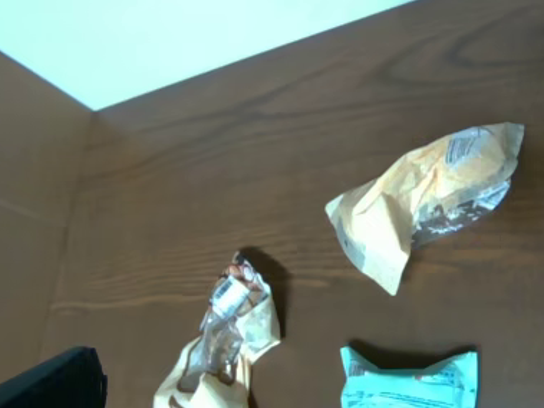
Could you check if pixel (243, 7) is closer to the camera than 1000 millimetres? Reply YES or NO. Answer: YES
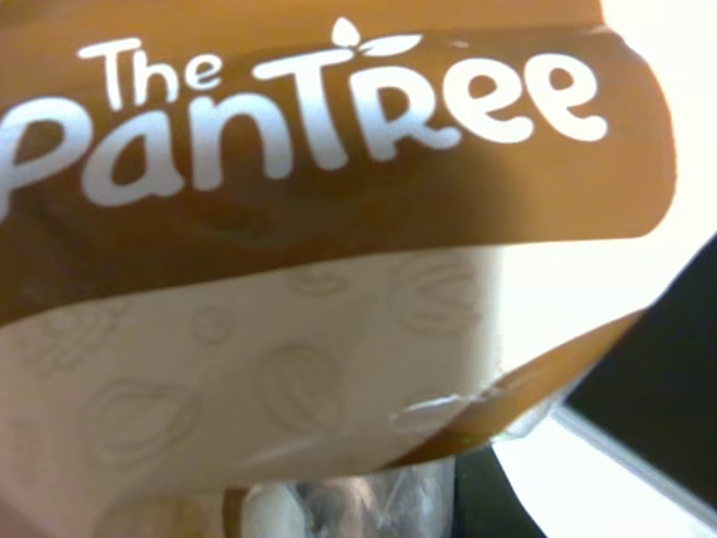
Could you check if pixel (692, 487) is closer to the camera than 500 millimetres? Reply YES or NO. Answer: NO
